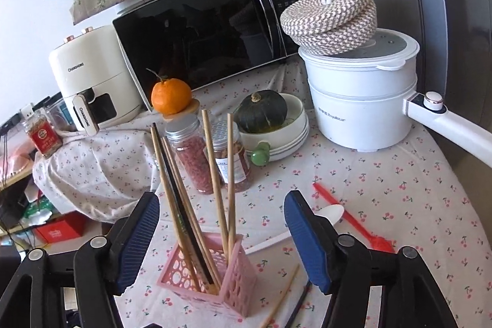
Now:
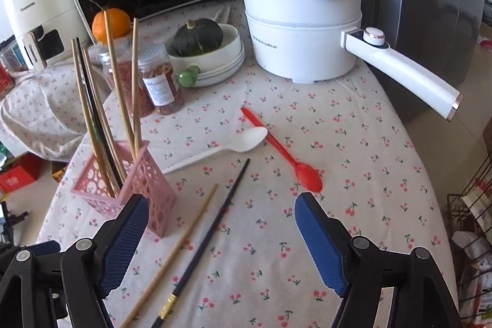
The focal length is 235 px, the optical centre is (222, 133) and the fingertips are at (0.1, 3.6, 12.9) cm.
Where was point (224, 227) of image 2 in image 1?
[308, 304]
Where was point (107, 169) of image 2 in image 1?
[193, 259]
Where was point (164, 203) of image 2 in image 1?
[248, 286]
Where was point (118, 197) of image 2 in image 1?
[214, 292]
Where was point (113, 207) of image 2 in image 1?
[205, 300]
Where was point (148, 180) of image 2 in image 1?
[239, 270]
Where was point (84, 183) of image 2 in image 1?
[170, 275]
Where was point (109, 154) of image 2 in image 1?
[196, 245]
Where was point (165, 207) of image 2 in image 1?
[249, 290]
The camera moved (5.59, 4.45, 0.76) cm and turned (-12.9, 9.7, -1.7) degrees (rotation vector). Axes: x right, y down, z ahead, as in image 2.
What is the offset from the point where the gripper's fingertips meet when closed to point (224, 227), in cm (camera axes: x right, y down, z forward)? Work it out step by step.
In image 1: (308, 304)
Lens distortion: too large to triangulate
Depth by eye ~ 26.1 cm
Right of the camera ~ 0.2 cm
Down from the camera ~ 11.0 cm
Offset = (right, down, depth) - fingertips = (0.2, 11.0, 26.1) - (0.1, 3.6, 12.9) = (0.1, 7.4, 13.2) cm
If I closed now, would that point be between the fingertips? no
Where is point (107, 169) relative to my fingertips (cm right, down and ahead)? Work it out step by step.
In image 1: (193, 259)
Lens distortion: too large to triangulate
Depth by eye ~ 25.0 cm
Right of the camera ~ -13.6 cm
Down from the camera ~ 4.2 cm
Offset = (right, down, depth) - fingertips = (-13.6, 4.2, 25.0) - (0.1, 3.6, 12.9) = (-13.7, 0.6, 12.1) cm
If I closed now, would that point be between the fingertips? no
